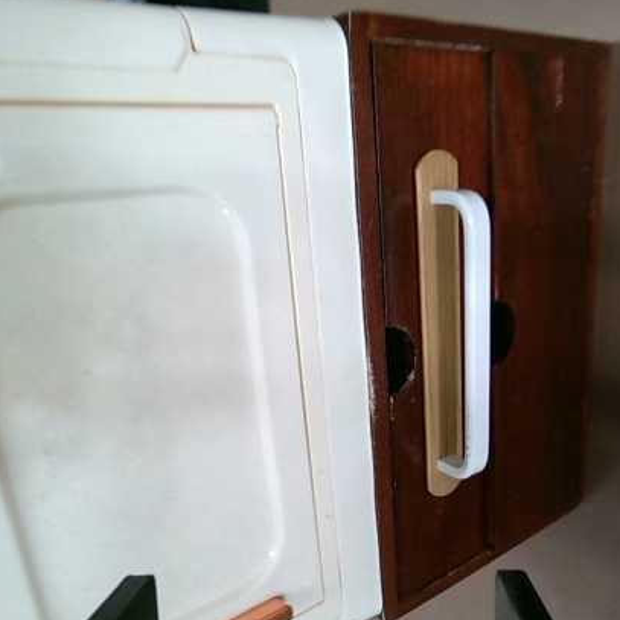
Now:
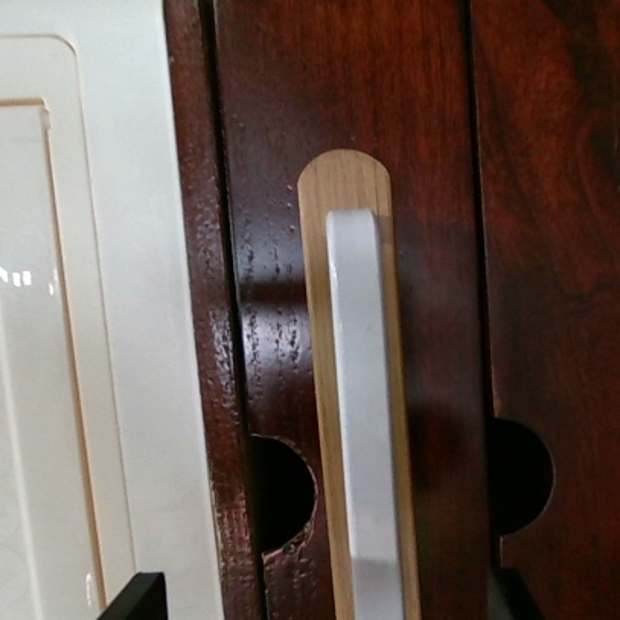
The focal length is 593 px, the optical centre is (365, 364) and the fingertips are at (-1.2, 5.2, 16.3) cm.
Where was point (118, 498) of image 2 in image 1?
[317, 378]
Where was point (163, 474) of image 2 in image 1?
[342, 358]
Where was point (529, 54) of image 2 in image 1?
[515, 97]
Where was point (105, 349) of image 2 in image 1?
[312, 280]
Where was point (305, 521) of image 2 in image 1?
[409, 373]
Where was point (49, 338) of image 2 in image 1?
[278, 275]
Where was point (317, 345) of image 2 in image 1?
[422, 266]
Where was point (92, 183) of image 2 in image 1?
[305, 167]
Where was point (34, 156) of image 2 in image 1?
[270, 146]
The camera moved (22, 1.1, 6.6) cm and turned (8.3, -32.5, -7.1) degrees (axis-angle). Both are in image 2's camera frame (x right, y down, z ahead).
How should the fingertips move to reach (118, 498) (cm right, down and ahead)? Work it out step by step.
Match in image 1: (317, 378)
Lens distortion: small
With the camera's turn undone = (317, 378) rotated by (-8.3, 32.5, 7.1) degrees = (673, 491)
Shift in x = 673 − 118 = 555 px
Pixels from centre = 673 − 365 = 308 px
Depth = (focal length × move right − pixels from centre × move ahead) / shift = (593 × 22 − 308 × 6.6) / 555 = (13046 − 2032.8) / 555 = 11013.2 / 555 = 19.8 cm
Right of the camera = (x − centre x) × depth / focal length = (118 − 365) × 19.8 / 593 = -8.2 cm
Down from the camera = (y − centre y) × depth / focal length = (498 − 364) × 19.8 / 593 = 4.5 cm
From the fingertips = (right, down, depth) − fingertips = (-8.2, 4.5, 19.8) − (-1.2, 5.2, 16.3) = (-7.0, -0.7, 3.5) cm
Between the fingers? no
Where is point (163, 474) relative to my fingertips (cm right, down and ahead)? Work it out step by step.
Match in image 1: (342, 358)
Lens distortion: small
With the camera's turn undone = (342, 358) rotated by (-8.3, 32.5, 7.1) degrees = (708, 473)
Shift in x = 708 − 163 = 545 px
Pixels from centre = 708 − 365 = 343 px
Depth = (focal length × move right − pixels from centre × move ahead) / shift = (593 × 22 − 343 × 6.6) / 545 = (13046 − 2263.8) / 545 = 10782.2 / 545 = 19.8 cm
Right of the camera = (x − centre x) × depth / focal length = (163 − 365) × 19.8 / 593 = -6.7 cm
Down from the camera = (y − centre y) × depth / focal length = (474 − 364) × 19.8 / 593 = 3.7 cm
From the fingertips = (right, down, depth) − fingertips = (-6.7, 3.7, 19.8) − (-1.2, 5.2, 16.3) = (-5.5, -1.5, 3.5) cm
Between the fingers? no
